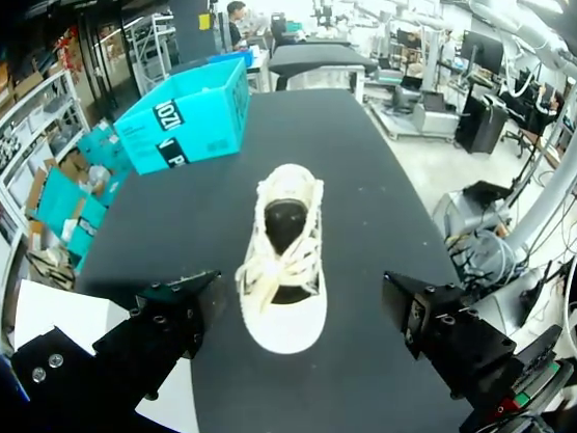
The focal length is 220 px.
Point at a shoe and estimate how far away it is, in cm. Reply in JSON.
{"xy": [280, 283], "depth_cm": 17.8}
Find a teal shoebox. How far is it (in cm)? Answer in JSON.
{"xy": [188, 120], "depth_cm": 38.7}
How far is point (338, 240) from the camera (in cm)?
30.7
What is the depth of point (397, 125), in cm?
185.3
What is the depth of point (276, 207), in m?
0.239
